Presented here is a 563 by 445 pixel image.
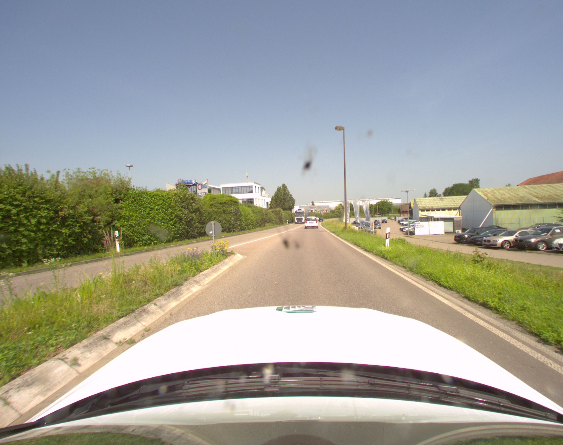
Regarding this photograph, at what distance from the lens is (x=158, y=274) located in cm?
548

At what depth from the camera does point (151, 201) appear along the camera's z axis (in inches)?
600

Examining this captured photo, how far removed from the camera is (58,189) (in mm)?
10536

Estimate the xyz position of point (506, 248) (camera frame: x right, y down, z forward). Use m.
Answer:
(18.69, 2.11, 19.55)

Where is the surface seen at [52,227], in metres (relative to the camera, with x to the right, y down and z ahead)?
(-8.71, 0.19, 9.82)

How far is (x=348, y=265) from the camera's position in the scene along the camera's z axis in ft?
24.2

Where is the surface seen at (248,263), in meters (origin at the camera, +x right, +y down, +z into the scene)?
(-1.02, 1.28, 8.01)

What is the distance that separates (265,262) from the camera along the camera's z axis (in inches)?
316

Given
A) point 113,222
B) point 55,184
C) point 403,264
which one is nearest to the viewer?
point 403,264

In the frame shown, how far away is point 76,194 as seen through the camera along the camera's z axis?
1164cm

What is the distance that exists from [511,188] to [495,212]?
9361 mm

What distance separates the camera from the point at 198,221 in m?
19.4

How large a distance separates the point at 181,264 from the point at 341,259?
502 cm

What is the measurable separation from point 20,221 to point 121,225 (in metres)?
4.13

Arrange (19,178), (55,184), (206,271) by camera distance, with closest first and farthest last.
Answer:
(206,271) < (19,178) < (55,184)

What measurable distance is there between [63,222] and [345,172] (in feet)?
53.7

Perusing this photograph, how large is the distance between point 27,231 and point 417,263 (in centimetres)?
1290

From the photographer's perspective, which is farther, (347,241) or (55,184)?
(347,241)

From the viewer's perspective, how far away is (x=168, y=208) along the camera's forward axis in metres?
16.4

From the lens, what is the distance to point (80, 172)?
43.9ft

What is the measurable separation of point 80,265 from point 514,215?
48.7 meters

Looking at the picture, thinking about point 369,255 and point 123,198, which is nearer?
point 369,255

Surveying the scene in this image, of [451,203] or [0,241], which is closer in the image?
[0,241]
